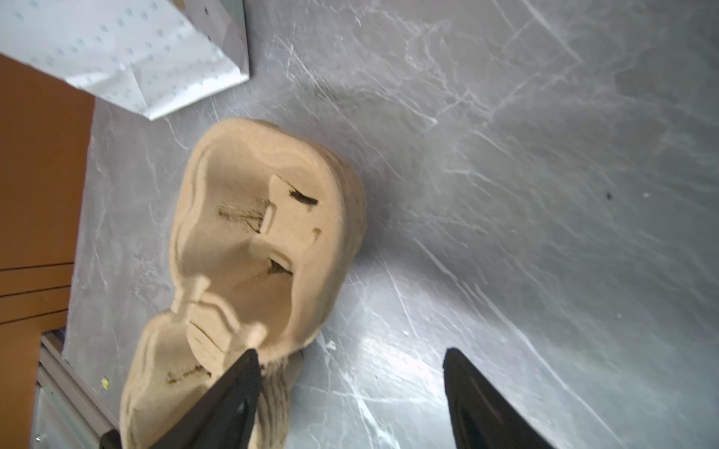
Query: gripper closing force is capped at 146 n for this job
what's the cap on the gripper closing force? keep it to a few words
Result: 146 n
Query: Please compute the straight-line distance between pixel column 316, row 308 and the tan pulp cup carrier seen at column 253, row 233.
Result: 0.088 metres
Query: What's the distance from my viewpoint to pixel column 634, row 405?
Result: 0.112 metres
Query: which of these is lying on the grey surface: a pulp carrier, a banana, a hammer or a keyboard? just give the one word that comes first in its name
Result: pulp
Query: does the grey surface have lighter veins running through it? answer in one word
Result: yes
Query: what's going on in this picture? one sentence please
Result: a molded tan pulp carrier sits on a grey marbled surface, with a white dotted object and something orange-brown nearby and dark gripper fingers at the bottom edge.
